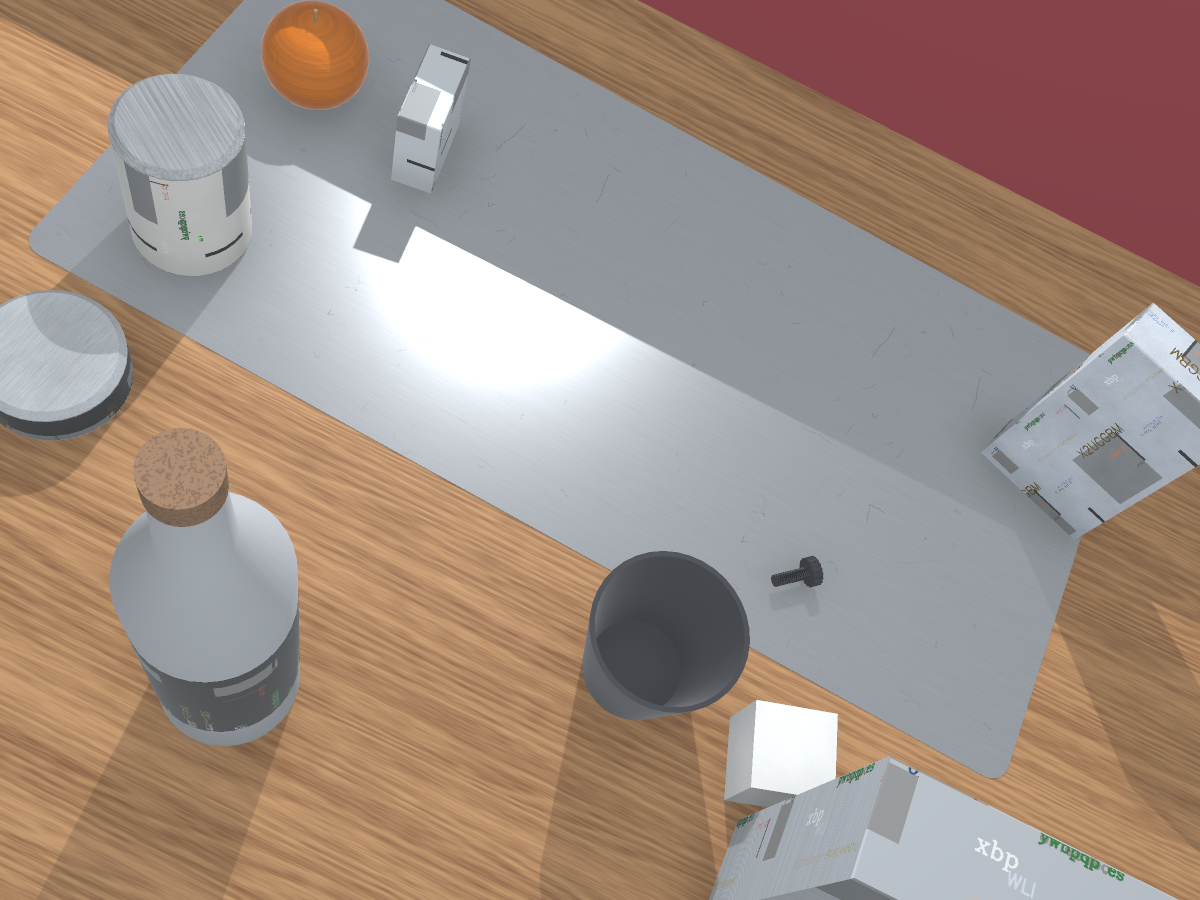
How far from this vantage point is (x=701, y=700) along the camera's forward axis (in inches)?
25.98

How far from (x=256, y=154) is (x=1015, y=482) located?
0.56 m

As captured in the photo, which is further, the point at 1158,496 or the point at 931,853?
the point at 1158,496

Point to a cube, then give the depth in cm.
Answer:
(778, 752), 68.5 cm

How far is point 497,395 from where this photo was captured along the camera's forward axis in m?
0.79

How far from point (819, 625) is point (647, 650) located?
0.378ft

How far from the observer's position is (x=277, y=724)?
681mm

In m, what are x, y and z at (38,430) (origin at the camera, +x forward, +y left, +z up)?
(0.700, 0.320, 0.011)

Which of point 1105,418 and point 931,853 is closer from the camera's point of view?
point 931,853

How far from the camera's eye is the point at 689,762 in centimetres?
72.2

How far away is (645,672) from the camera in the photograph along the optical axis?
0.73m

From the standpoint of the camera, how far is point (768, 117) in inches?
36.83

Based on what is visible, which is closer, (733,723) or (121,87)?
(733,723)

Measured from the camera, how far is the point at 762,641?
0.76 meters

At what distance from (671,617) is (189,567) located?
0.34 metres

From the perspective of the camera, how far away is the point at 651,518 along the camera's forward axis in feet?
2.56

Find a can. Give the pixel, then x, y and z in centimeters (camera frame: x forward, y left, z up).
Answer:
[183,173], at (68.3, 23.1, 15.4)

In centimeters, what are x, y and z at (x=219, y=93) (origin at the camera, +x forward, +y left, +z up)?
(70.7, 21.9, 20.5)

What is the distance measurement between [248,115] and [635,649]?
445 mm
